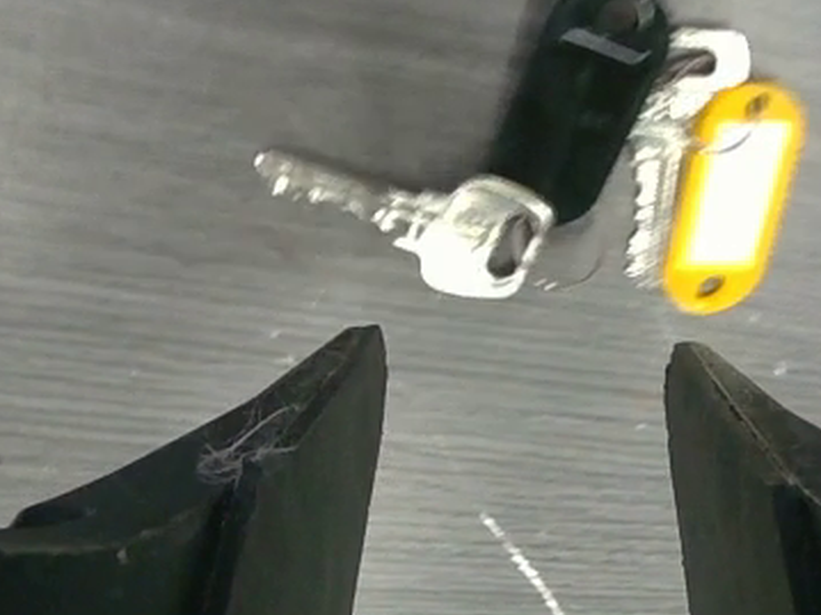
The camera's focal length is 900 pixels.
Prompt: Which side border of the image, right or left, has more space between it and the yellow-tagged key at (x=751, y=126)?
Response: Left.

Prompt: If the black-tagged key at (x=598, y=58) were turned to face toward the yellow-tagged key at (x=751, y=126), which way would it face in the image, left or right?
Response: Right.

